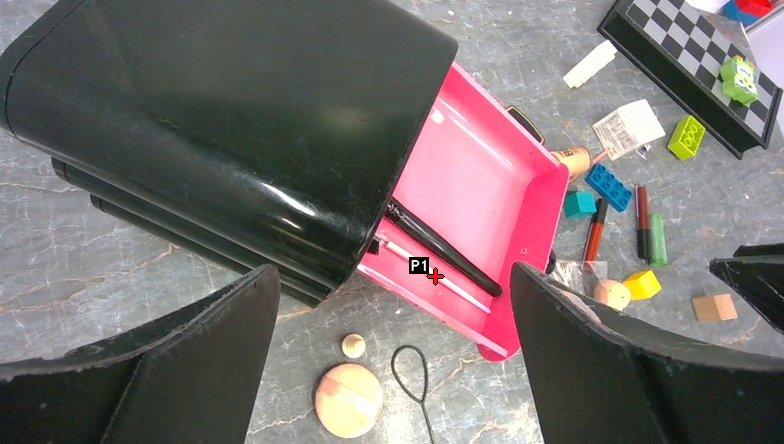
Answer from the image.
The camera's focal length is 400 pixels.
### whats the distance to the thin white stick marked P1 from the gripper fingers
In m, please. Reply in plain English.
The thin white stick marked P1 sits 0.137 m from the gripper's fingertips.

